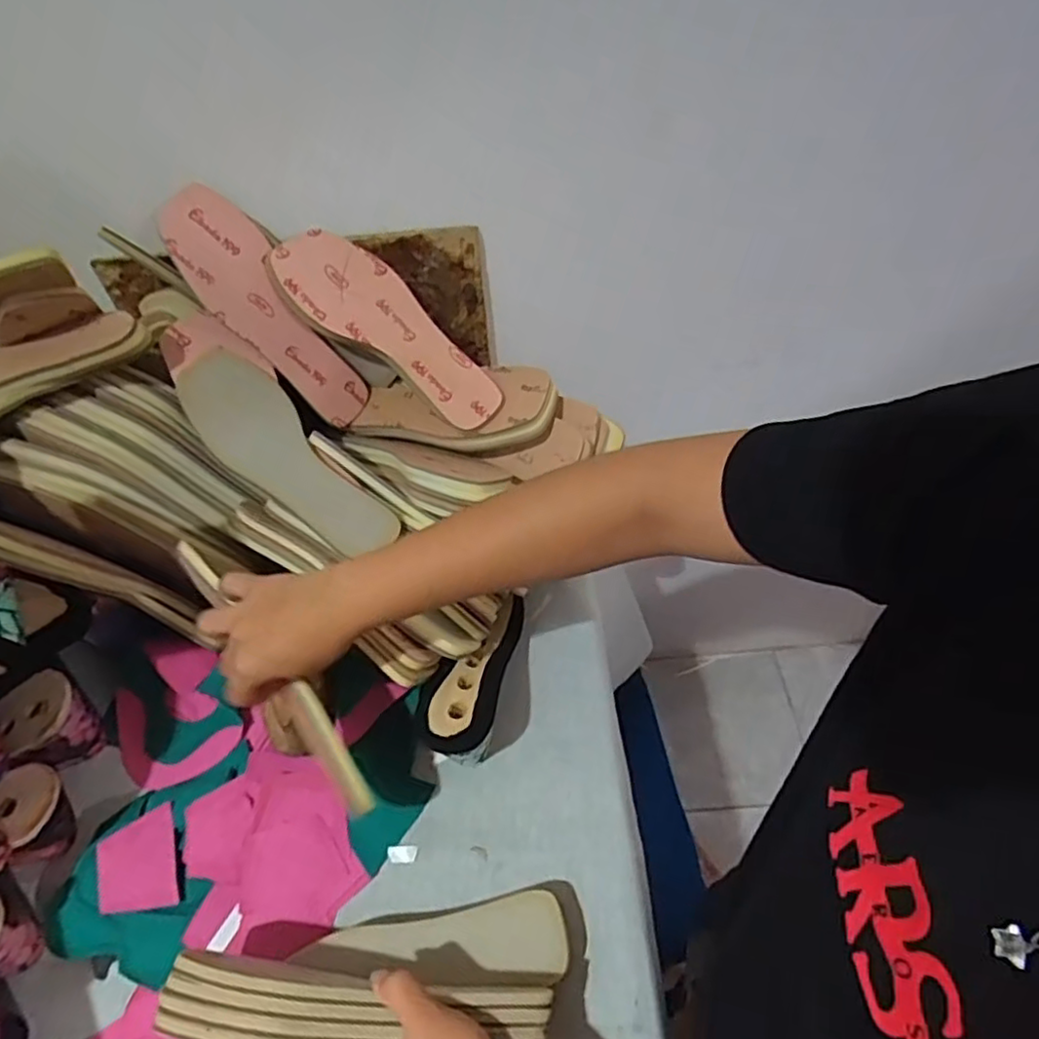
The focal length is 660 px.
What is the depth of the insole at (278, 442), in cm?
56.5
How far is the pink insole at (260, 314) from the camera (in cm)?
61.4
